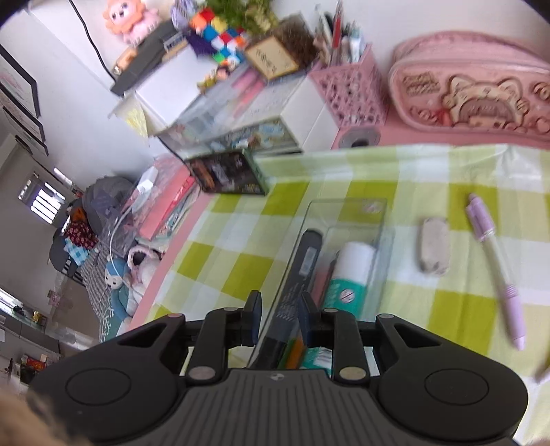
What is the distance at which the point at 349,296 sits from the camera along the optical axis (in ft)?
0.53

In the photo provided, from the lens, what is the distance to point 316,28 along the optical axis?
0.792 ft

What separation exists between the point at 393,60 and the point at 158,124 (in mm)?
313

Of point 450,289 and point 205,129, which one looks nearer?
point 450,289

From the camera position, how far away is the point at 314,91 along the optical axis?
28.0cm

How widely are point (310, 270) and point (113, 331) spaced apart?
0.79 m

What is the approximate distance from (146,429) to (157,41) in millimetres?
409

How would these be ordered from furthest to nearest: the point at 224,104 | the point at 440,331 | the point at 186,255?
the point at 186,255 → the point at 224,104 → the point at 440,331

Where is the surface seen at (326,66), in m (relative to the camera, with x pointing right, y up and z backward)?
(0.061, 0.212, -0.259)

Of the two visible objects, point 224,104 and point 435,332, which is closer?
point 435,332

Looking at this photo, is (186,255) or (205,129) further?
(186,255)

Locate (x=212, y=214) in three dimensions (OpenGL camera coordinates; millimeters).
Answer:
(-100, 37, -389)

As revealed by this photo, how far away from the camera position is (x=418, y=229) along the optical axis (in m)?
0.20

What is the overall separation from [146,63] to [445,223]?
1.276ft

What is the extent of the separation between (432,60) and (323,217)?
0.658ft

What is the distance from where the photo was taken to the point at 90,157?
1.10 metres

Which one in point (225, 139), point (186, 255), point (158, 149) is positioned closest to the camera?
point (225, 139)

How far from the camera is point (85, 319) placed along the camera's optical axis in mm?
2566

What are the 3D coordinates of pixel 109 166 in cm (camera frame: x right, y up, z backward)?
(-84.6, 36.3, -105.2)

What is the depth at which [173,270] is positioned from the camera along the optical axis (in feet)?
1.21

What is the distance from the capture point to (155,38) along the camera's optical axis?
24.7 centimetres

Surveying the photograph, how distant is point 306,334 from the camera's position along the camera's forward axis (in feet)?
0.31

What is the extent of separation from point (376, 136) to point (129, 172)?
1.04 meters
